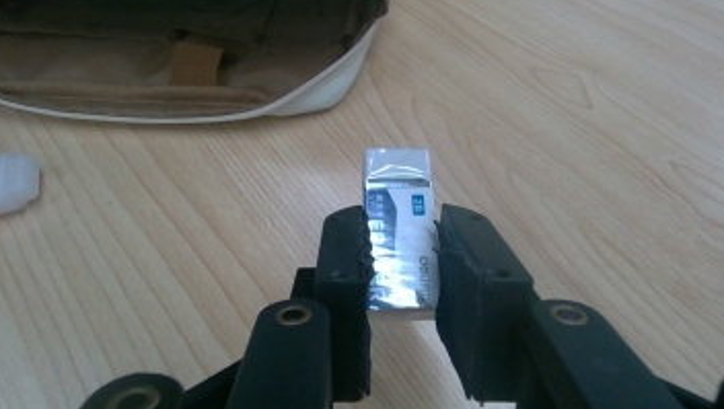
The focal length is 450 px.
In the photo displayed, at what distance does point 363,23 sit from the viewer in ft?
0.666

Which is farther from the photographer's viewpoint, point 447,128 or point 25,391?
point 447,128

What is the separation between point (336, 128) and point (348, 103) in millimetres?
15

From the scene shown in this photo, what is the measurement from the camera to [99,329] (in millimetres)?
156

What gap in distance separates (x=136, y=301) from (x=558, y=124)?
0.178 m

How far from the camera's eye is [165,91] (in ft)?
0.649

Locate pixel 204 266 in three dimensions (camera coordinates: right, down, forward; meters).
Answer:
(-0.058, 0.023, 0.165)

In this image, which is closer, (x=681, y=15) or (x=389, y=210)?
(x=389, y=210)

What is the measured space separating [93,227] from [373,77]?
13.5 centimetres

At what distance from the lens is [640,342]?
0.139 metres

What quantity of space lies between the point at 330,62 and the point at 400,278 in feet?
0.456

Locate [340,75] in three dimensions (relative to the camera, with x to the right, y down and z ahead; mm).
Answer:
(-9, -55, 192)

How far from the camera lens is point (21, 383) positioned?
0.148 meters

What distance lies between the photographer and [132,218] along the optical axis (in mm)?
178

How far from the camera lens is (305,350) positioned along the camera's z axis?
61 mm

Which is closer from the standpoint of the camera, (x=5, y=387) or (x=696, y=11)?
(x=5, y=387)

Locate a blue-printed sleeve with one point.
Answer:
[400,241]

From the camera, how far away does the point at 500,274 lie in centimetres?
7.3
